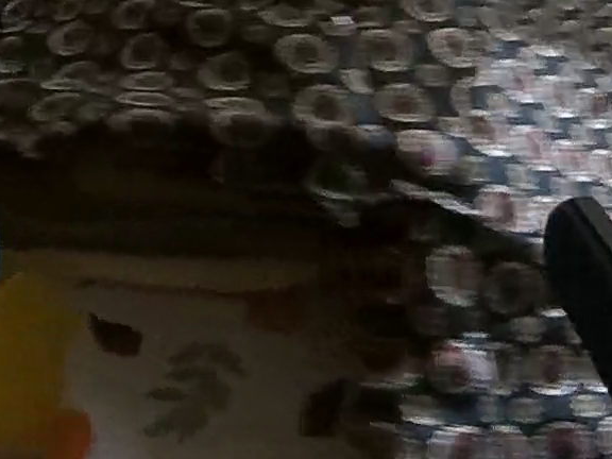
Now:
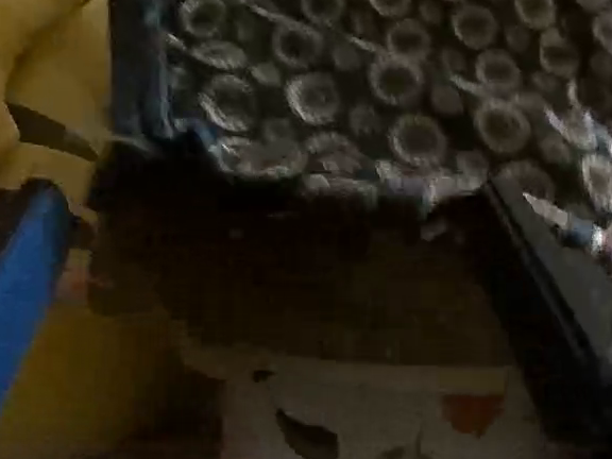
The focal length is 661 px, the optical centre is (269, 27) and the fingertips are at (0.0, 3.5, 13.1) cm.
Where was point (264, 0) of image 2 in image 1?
out of view
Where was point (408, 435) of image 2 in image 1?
[213, 333]
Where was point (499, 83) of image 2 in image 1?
[255, 4]
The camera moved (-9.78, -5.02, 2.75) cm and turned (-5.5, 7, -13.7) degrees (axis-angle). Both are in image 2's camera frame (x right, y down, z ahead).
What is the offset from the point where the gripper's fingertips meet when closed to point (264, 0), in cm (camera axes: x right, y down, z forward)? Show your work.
Same point in image 1: out of view, so can't triangulate
Depth by eye ~ 21.1 cm
Right of the camera = (x - centre x) * depth / focal length = (264 - 269) * 21.1 / 661 = -0.2 cm
Down from the camera = (y - centre y) * depth / focal length = (0 - 27) * 21.1 / 661 = -0.9 cm
Offset = (right, down, depth) - fingertips = (-0.2, -0.9, 21.1) - (0.0, 3.5, 13.1) = (-0.2, -4.4, 8.0) cm
If I closed now, would that point be between the fingertips? no
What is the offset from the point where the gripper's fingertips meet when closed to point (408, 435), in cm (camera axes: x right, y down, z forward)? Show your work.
Same point in image 1: (213, 333)
Lens distortion: too large to triangulate
Depth by eye ~ 15.6 cm
Right of the camera ~ 3.9 cm
Down from the camera ~ 11.4 cm
Offset = (right, down, depth) - fingertips = (3.9, 11.4, 15.6) - (0.0, 3.5, 13.1) = (3.9, 7.9, 2.5) cm
If I closed now, would that point be between the fingertips? no
